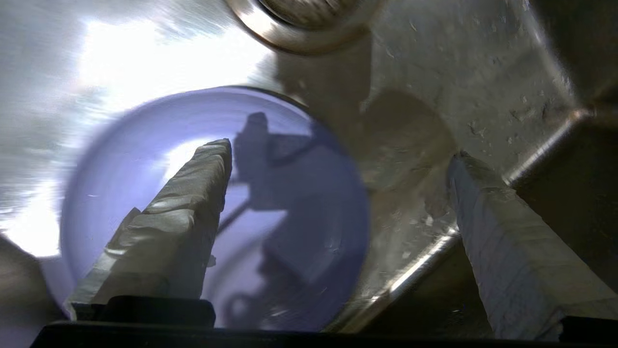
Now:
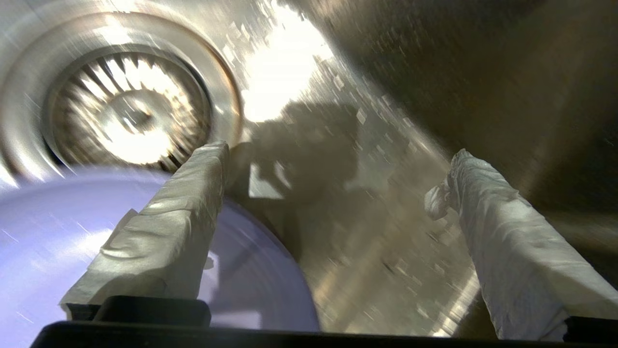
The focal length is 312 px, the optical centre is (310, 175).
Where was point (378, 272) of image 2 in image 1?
[459, 130]
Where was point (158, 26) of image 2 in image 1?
out of view
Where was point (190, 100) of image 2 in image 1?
out of view
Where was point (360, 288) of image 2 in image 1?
[442, 139]
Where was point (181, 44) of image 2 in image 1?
out of view
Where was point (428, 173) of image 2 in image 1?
[521, 54]
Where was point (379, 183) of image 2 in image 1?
[479, 55]
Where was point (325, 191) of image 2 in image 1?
[434, 52]
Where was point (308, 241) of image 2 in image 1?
[412, 93]
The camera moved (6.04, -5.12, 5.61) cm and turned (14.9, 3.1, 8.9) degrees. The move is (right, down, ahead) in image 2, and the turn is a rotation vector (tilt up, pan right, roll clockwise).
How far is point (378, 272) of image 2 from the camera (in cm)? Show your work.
In image 1: (459, 130)
Lens distortion: small
With the camera's turn undone = (459, 130) rotated by (-14.9, -3.1, -8.9) degrees = (435, 191)
Shift in y = 191 - 272 = -81 px
Pixels from centre = 191 - 175 = 16 px
Depth = (focal length * move down - pixels from centre * move ahead) / shift = (312 * (-5.12) - 16 * 5.61) / (-81) = (-1597.44 - 89.76) / (-81) = -1687.2 / (-81) = 20.8 cm
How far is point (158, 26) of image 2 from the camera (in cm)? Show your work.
In image 1: out of view, so can't triangulate
Estimated depth: about 17.4 cm
